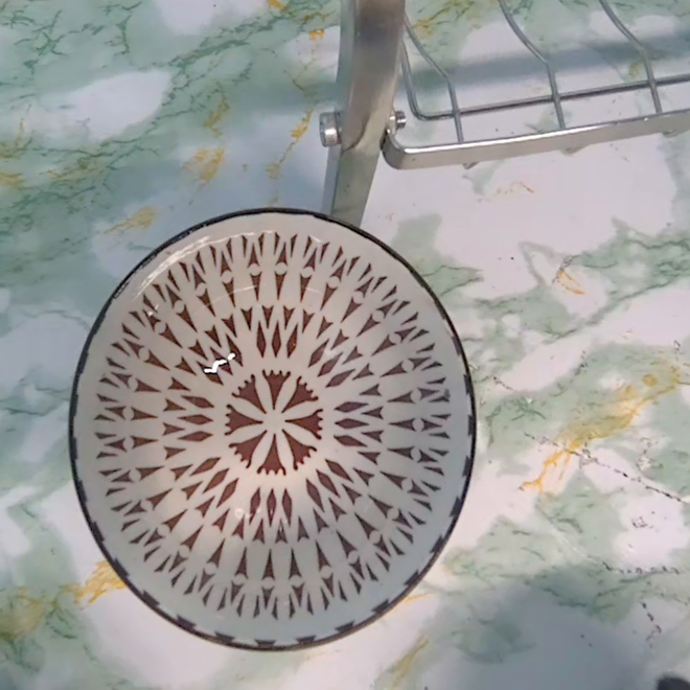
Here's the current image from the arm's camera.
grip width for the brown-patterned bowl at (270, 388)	115 mm
